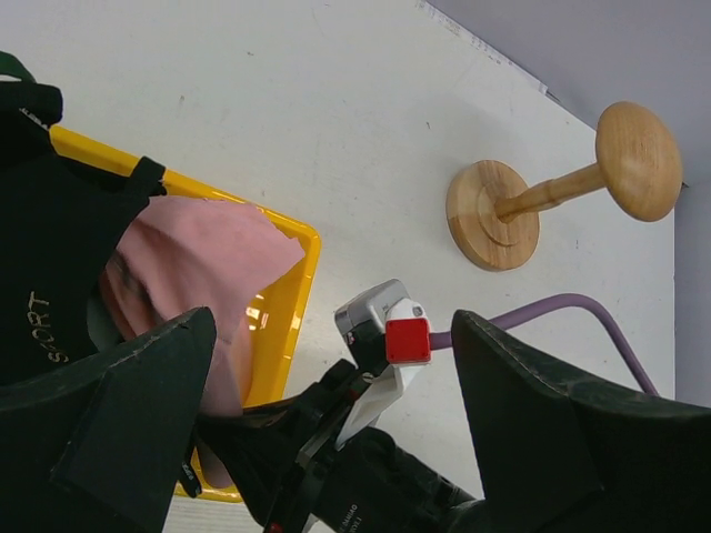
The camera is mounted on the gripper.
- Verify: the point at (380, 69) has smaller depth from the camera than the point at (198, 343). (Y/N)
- N
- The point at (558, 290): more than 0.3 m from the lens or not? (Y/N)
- Y
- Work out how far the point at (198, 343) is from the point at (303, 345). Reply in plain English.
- I'd say 0.332 m.
